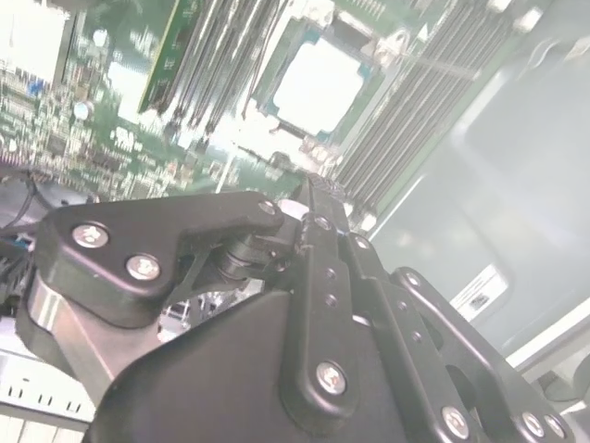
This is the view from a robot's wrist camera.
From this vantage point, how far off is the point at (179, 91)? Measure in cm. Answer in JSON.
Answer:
{"value_cm": 21.9}
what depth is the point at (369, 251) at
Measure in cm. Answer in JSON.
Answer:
{"value_cm": 12.8}
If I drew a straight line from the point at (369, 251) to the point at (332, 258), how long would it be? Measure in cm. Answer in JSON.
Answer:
{"value_cm": 3.1}
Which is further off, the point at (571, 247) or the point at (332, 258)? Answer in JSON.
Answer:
{"value": "point at (571, 247)"}
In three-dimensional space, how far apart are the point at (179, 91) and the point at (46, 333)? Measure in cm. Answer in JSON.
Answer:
{"value_cm": 17.9}
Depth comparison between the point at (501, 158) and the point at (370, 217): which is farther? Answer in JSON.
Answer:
{"value": "point at (370, 217)"}
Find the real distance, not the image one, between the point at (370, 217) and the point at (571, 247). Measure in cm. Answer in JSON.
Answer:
{"value_cm": 13.0}
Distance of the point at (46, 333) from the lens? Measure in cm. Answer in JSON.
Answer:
{"value_cm": 7.2}
